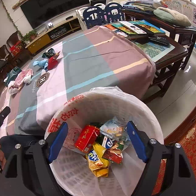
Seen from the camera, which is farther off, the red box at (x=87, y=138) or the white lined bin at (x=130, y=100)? The red box
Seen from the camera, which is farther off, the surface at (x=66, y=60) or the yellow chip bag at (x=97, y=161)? The surface at (x=66, y=60)
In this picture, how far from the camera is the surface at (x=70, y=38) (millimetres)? 520 millimetres
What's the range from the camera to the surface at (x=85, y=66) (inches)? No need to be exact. 12 inches
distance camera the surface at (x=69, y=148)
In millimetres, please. 259 millimetres
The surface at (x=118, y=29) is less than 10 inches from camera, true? No
